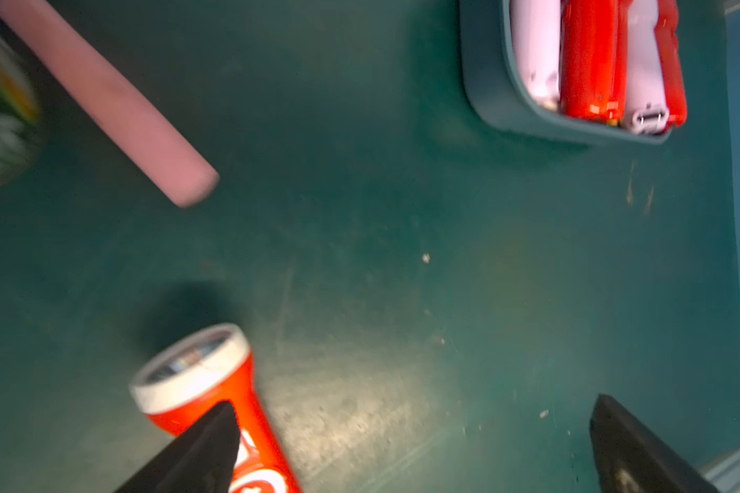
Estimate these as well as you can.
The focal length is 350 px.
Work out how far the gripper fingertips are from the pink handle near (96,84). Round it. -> about 19 centimeters
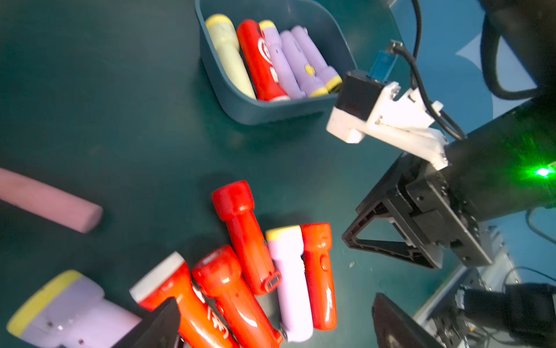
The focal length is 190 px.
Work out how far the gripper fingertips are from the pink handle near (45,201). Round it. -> about 20 centimeters
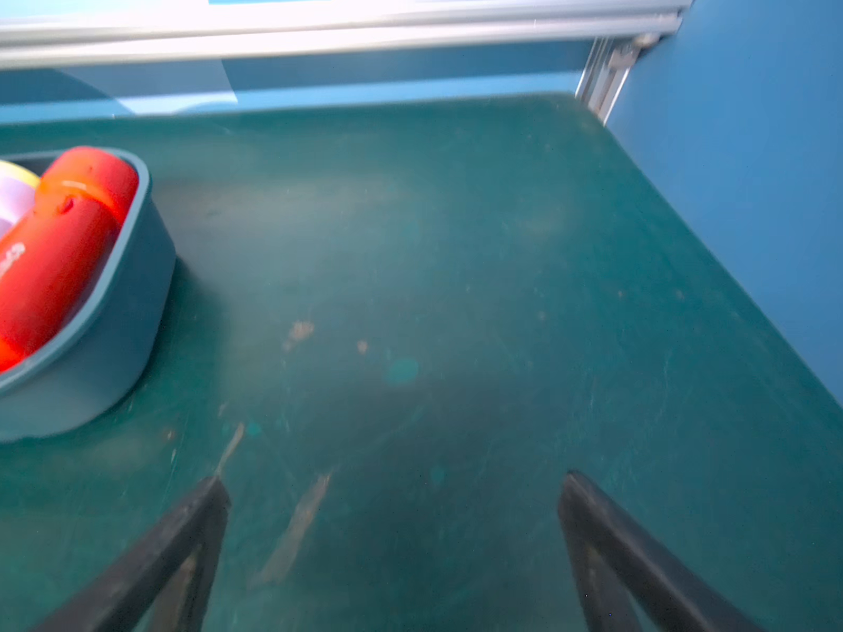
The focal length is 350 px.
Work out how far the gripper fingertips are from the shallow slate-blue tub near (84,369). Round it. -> about 16 centimeters
